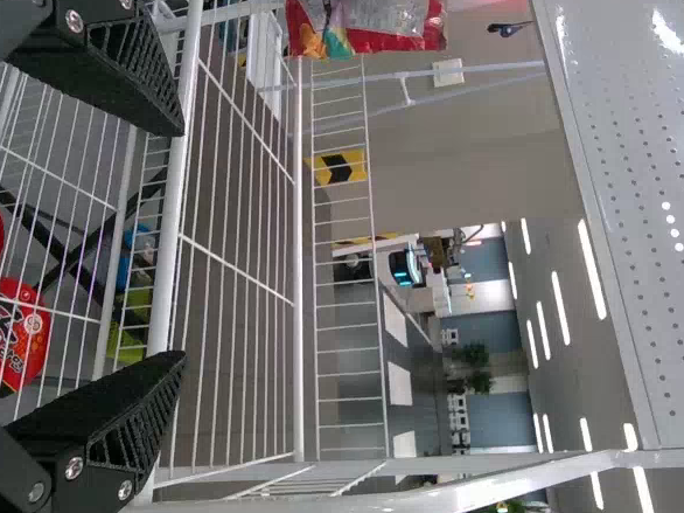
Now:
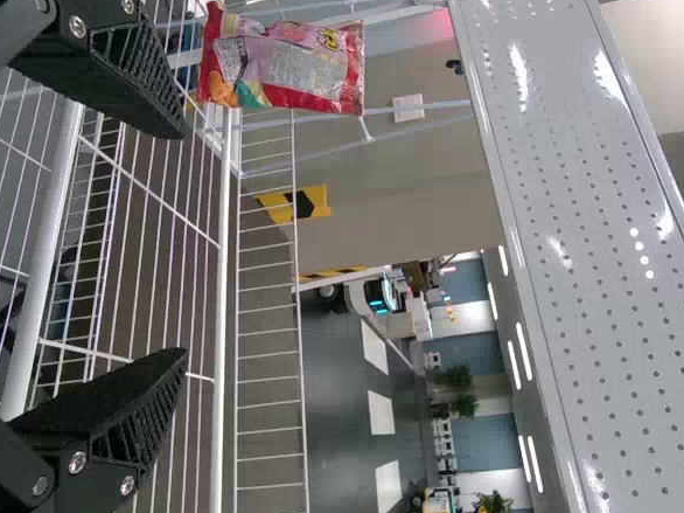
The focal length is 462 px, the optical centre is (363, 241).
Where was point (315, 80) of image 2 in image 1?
[396, 18]
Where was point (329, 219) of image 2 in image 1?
[366, 183]
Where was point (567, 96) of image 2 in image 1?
[645, 38]
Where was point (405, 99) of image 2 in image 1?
[444, 64]
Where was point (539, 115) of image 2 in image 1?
[616, 56]
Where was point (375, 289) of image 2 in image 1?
[399, 261]
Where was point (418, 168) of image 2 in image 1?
[457, 133]
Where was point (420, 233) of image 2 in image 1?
[454, 200]
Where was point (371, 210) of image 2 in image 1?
[408, 176]
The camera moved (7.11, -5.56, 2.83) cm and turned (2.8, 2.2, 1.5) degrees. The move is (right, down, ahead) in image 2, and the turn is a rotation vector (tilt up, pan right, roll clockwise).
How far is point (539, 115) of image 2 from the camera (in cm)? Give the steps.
In image 1: (616, 56)
Lens distortion: small
Corrected for the turn = (616, 56) rotated by (-2.8, -2.2, -1.5) degrees = (585, 79)
Shift in x = 585 - 539 = 46 px
Pixels from centre = 585 - 363 = 222 px
Depth = (focal length · move right - pixels from centre · move ahead) / shift = (462 · 7.11 - 222 · 2.83) / 46 = (3284.82 - 628.26) / 46 = 2656.56 / 46 = 57.8 cm
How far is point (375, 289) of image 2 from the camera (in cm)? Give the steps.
In image 1: (399, 261)
Lens distortion: small
Corrected for the turn = (399, 261) rotated by (-2.8, -2.2, -1.5) degrees = (382, 283)
Shift in x = 382 - 375 = 7 px, too small to triangulate
Depth ≈ 420.4 cm
